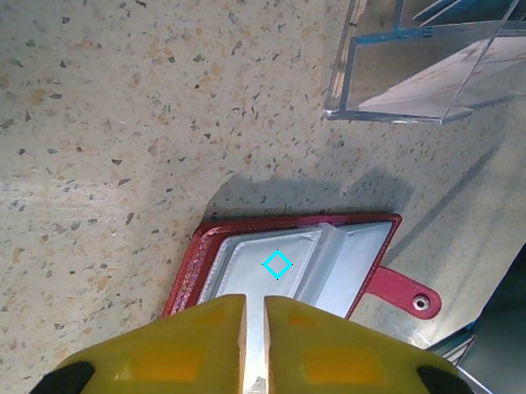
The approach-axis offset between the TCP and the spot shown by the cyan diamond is 0.083 m.
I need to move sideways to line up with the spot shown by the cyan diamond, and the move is 0.010 m right.
